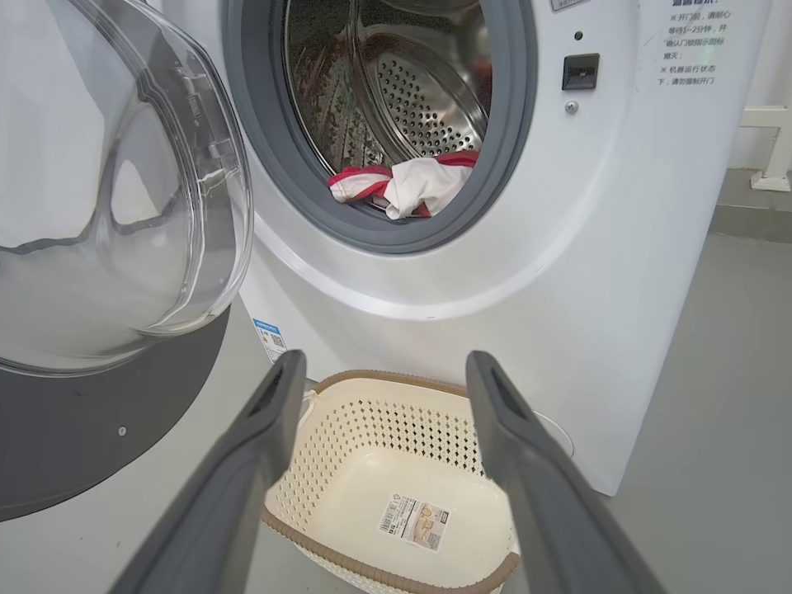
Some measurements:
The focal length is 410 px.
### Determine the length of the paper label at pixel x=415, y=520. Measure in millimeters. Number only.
83

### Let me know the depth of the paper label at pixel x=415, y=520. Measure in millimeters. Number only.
536

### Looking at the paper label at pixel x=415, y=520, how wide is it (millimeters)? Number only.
52

